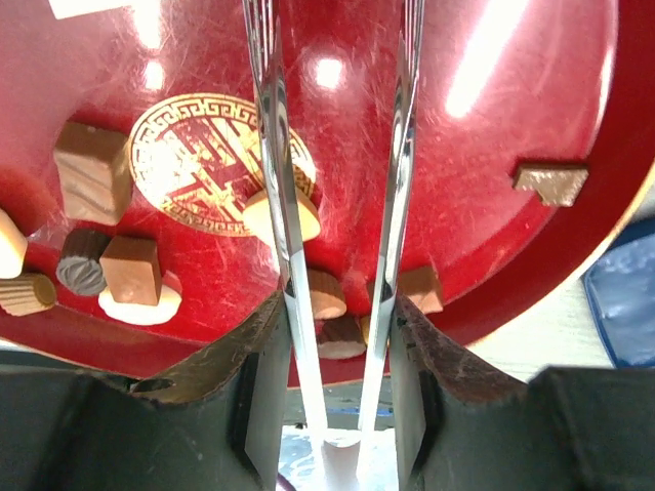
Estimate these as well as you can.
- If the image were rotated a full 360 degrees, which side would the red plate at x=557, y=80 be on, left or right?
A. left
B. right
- B. right
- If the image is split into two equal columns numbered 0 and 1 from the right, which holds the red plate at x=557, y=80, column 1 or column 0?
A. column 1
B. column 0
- B. column 0
